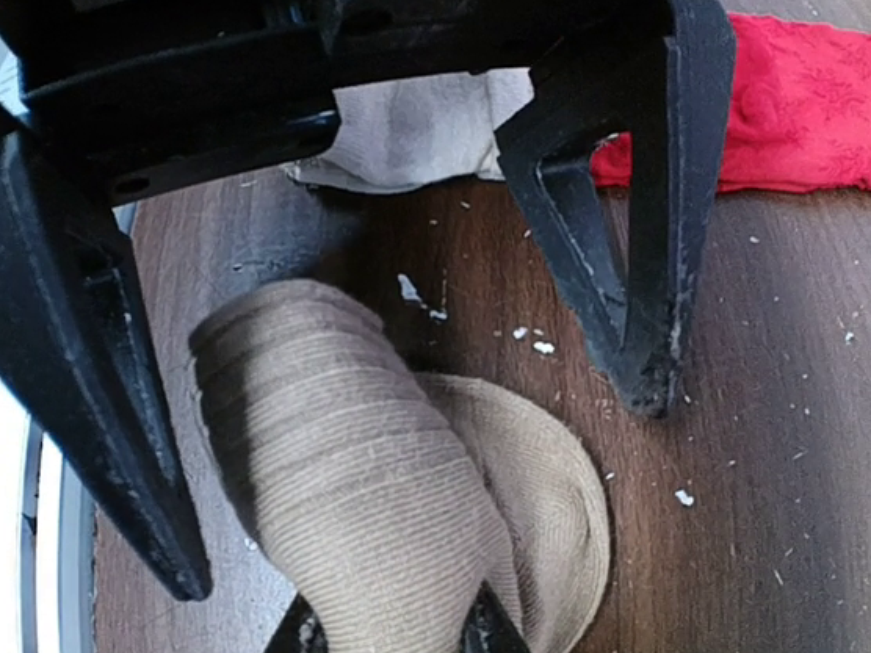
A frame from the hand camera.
If the red sock at (805, 130) and the light tan-brown ribbed fabric sock at (393, 490) were towed in a line straight toward the camera, would the red sock at (805, 130) be in front?
no
Suppose wrapping paper unrolled sideways across the frame reached the red sock at (805, 130) first and the light tan-brown ribbed fabric sock at (393, 490) second. Which edge, left or right, did it start at?
right
Scanning the picture right to left like Arabic text, which would you reach first, the red sock at (805, 130) or the light tan-brown ribbed fabric sock at (393, 490)?
the red sock
